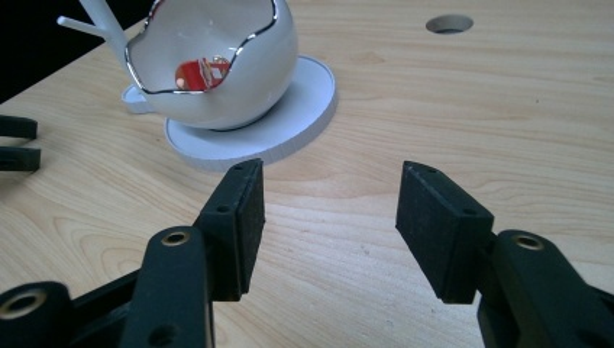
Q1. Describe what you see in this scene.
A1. A black two-fingered gripper reaches over a light wood-grain table. Beyond it, a white bowl with a wavy, silver-edged rim sits on a pale round base and has something small and red inside. There is a round hole in the tabletop towards the back right.

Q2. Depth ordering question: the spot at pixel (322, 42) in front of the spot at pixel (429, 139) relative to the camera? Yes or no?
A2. No

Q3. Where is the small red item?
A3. In the white bowl

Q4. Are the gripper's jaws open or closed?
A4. Open

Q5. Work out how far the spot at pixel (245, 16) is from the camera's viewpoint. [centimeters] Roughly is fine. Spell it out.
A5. Twenty-seven centimetres

